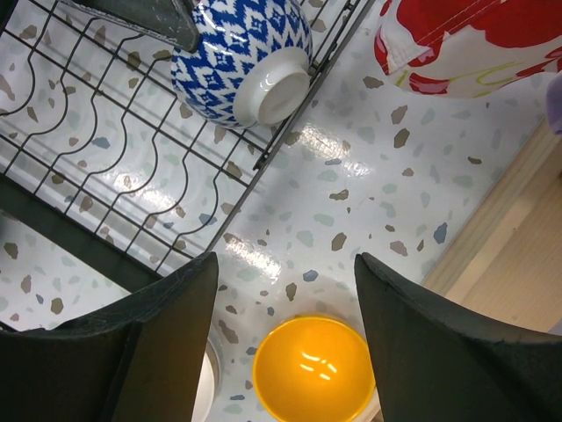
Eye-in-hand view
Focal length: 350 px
**Should you shift left or right to be lined up with the yellow bowl near (313,371)?**
right

**How far forward of the tool tip is the yellow bowl near (313,371), along the tool axis?**
approximately 20mm

